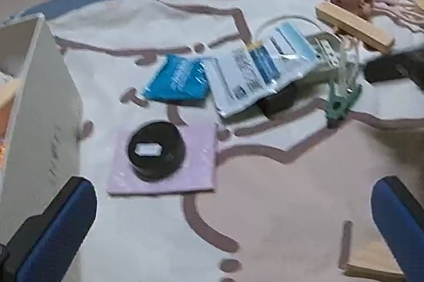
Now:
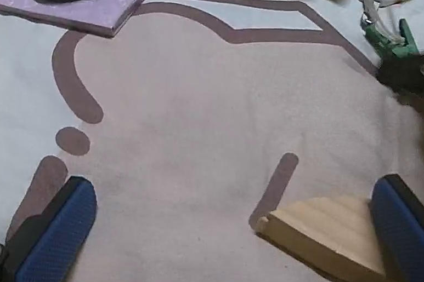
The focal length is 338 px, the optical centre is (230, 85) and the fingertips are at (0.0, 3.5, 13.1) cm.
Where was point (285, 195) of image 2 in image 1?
[352, 247]
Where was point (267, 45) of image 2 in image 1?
[310, 153]
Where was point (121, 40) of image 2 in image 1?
[221, 190]
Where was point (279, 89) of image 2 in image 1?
[328, 182]
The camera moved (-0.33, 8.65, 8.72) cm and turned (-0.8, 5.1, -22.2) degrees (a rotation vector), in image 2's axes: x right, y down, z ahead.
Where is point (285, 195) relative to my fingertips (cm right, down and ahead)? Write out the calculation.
In image 1: (352, 247)
Lens distortion: too large to triangulate
Estimated depth ≈ 11.7 cm
Right of the camera ≈ 2.0 cm
Down from the camera ≈ 4.0 cm
From the fingertips = (right, down, depth) − fingertips = (2.0, 4.0, 11.7) − (0.0, 3.5, 13.1) = (2.0, 0.5, -1.4) cm
Would closing now pinch that exact spot? maybe
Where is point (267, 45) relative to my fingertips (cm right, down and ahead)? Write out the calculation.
In image 1: (310, 153)
Lens distortion: small
With the camera's turn undone = (310, 153) rotated by (0.8, -5.1, 22.2) degrees = (249, 166)
Disparity in y = 166 − 45 = 121 px
Pixels from centre = 166 − 85 = 81 px
Depth = (focal length × move down − pixels from centre × move ahead) ÷ disparity = (338 × 8.65 − 81 × 8.72) ÷ 121 = (2923.7 − 706.32) ÷ 121 = 2217.38 ÷ 121 = 18.3 cm
Right of the camera = (x − centre x) × depth ÷ focal length = (267 − 230) × 18.3 ÷ 338 = 2.0 cm
Down from the camera = (y − centre y) × depth ÷ focal length = (45 − 85) × 18.3 ÷ 338 = -2.2 cm
From the fingertips = (right, down, depth) − fingertips = (2.0, -2.2, 18.3) − (0.0, 3.5, 13.1) = (2.0, -5.7, 5.2) cm
Would closing now pinch that exact spot? no
